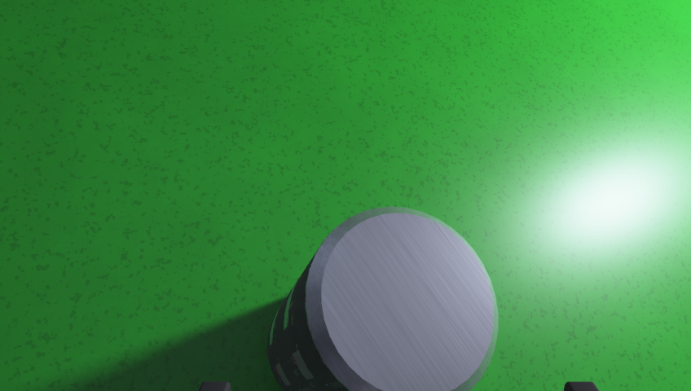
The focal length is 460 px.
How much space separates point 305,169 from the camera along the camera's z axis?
292mm

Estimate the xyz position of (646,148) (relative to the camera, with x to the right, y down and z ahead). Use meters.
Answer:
(0.253, -0.039, 0.384)

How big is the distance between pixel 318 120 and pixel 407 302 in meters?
0.191

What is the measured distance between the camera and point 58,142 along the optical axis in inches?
10.20

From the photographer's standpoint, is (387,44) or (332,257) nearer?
(332,257)

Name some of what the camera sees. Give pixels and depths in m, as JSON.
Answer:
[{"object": "can", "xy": [387, 309], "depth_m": 0.140}]

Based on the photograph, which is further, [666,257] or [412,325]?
[666,257]

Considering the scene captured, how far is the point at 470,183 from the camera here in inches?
12.66

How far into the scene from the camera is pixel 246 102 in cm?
30.2

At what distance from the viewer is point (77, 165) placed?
25.6cm

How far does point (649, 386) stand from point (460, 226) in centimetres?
15.6

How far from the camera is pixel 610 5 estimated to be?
45.8 centimetres

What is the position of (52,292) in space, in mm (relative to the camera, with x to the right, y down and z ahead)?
(-146, 48, 228)

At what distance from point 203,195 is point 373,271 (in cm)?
15.6

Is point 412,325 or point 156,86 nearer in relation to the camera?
point 412,325

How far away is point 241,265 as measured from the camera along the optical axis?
0.257 metres

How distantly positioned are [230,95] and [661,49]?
422mm

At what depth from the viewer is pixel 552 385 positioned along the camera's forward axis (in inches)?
10.81
